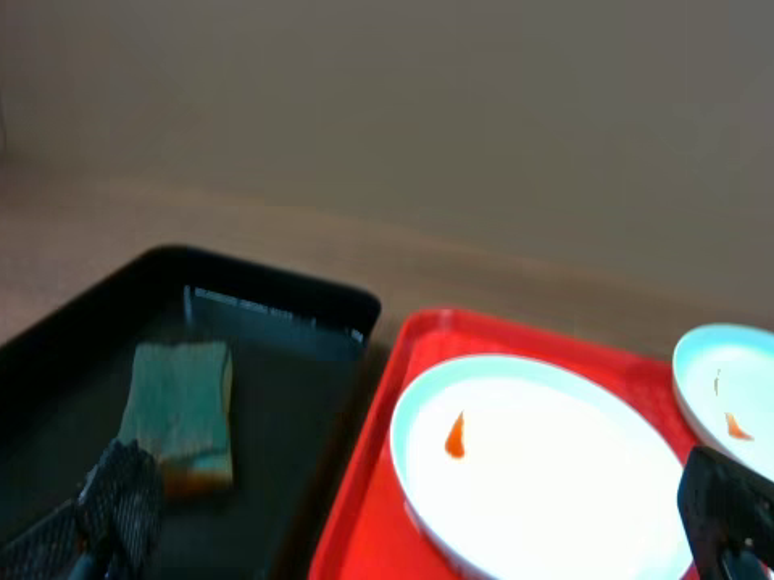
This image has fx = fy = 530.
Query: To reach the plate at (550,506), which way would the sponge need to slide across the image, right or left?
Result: right
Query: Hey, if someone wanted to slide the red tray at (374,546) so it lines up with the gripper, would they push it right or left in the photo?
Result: right
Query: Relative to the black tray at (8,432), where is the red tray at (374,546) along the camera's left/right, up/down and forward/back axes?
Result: 7.8 inches right, 2.1 inches down and 0.6 inches back
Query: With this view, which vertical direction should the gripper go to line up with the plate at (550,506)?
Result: down
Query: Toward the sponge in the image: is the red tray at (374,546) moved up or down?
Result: up
